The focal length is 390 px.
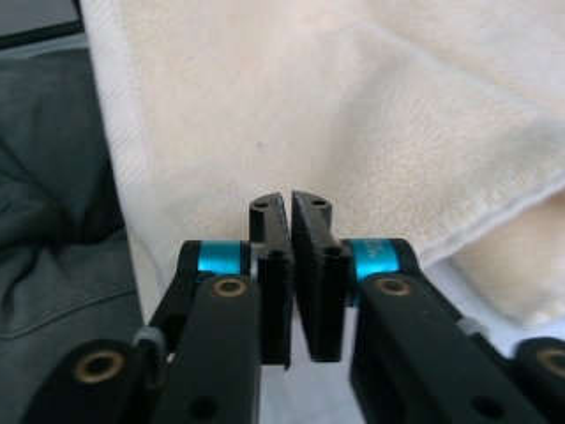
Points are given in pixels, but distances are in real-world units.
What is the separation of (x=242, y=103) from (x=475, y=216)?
0.359 feet

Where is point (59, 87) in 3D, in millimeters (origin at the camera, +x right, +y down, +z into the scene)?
(-196, -110, 318)

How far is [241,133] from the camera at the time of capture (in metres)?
0.170

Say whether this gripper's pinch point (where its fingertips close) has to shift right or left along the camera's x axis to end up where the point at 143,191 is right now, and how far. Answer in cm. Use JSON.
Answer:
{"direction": "left", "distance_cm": 5.1}

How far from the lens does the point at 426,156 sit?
0.456 ft

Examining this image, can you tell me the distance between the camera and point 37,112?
12.14 inches

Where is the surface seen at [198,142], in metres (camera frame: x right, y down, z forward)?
(-0.036, -0.030, 0.163)

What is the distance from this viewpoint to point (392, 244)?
8.6 cm

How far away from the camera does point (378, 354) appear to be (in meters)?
0.065

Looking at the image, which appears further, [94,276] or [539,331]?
[94,276]

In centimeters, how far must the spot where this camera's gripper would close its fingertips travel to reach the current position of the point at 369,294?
4.7

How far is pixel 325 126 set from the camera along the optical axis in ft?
0.564

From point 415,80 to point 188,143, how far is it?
0.332 feet

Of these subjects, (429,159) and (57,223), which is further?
(57,223)

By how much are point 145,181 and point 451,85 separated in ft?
0.428

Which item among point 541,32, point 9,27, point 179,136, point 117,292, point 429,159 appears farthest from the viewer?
point 9,27

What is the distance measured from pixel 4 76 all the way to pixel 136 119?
25.8cm

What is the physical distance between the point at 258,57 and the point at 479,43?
140 millimetres

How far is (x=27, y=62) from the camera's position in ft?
1.090

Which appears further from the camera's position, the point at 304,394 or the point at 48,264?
the point at 48,264

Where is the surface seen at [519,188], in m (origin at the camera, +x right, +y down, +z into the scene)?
(0.069, -0.007, 0.119)

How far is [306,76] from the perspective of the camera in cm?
18.9

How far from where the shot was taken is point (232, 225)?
0.136m

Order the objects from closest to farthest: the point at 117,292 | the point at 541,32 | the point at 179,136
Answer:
the point at 179,136 < the point at 117,292 < the point at 541,32

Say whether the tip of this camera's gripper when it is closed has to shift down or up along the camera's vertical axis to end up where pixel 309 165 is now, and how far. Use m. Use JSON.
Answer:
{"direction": "up", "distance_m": 0.026}

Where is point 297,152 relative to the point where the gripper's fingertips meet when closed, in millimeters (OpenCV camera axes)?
(8, -32, 54)

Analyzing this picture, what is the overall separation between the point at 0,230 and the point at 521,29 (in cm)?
35.6
